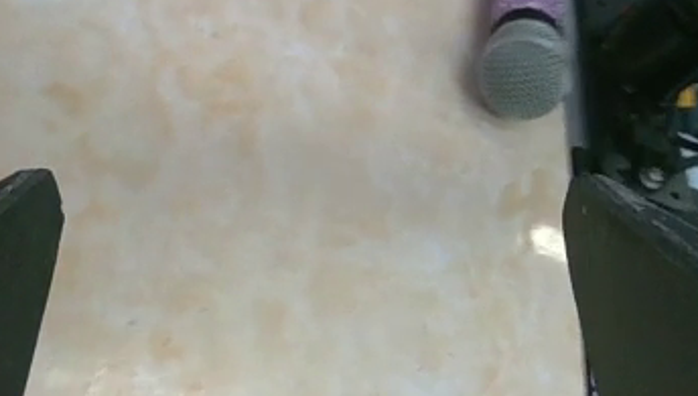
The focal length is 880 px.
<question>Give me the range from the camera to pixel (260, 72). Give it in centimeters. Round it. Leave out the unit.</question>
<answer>43</answer>
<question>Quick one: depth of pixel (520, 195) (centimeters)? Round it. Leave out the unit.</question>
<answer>48</answer>
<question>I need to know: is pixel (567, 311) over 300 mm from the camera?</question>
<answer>yes</answer>
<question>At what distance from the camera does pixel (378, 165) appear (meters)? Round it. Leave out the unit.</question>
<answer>0.44</answer>
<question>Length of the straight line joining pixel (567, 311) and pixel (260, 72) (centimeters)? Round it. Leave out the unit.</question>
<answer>20</answer>
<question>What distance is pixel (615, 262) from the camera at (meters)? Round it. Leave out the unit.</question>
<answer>0.13</answer>
